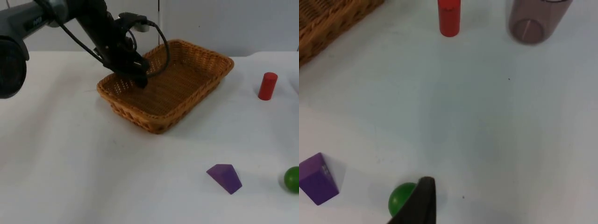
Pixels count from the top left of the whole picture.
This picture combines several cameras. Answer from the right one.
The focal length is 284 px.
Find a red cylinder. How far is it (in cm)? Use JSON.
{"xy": [449, 17], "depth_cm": 37.2}
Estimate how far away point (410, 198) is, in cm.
9.6
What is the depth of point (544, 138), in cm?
36.2
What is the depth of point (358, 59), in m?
0.40
